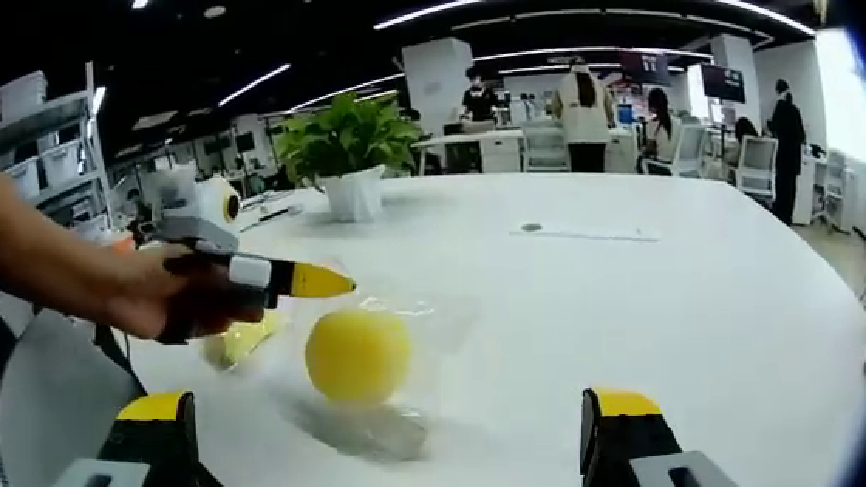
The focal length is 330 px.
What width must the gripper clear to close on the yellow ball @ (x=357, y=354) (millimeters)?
86 millimeters
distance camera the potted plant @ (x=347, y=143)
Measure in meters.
0.669 meters
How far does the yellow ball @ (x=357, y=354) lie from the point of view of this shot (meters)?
0.240 meters
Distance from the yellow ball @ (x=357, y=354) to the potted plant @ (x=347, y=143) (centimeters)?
53.5 centimeters
